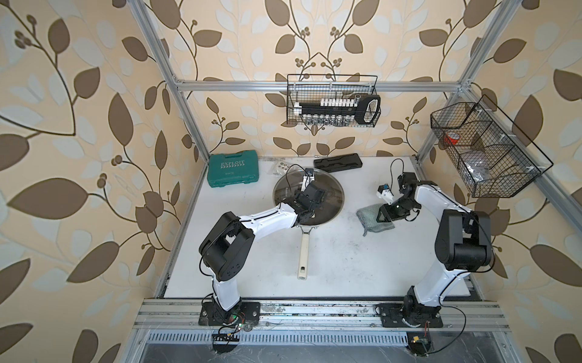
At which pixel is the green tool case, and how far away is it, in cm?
(242, 166), 112.5 cm
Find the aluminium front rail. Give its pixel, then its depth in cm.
(155, 314), 76.5 cm
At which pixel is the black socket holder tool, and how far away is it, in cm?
(363, 109), 85.1 cm
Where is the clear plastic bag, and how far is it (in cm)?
(479, 170), 73.7 cm
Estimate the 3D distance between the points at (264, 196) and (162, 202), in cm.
42.1
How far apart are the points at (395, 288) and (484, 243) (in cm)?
43.6
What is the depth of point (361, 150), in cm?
122.9
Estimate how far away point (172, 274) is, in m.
0.846
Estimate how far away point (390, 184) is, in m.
0.887
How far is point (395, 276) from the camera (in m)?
0.840
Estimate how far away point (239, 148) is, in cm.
121.6
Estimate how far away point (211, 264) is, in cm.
48.6
